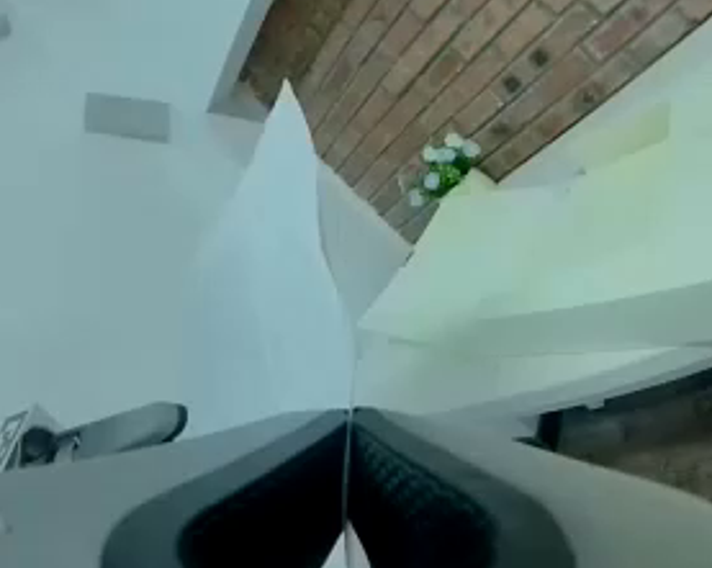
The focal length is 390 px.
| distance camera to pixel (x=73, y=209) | 78.0 centimetres |
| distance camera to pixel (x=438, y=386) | 46.7 centimetres |
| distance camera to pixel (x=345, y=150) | 98.3 centimetres |
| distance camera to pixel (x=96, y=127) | 86.2 centimetres |
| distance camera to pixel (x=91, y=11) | 83.4 centimetres |
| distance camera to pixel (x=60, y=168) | 78.2 centimetres |
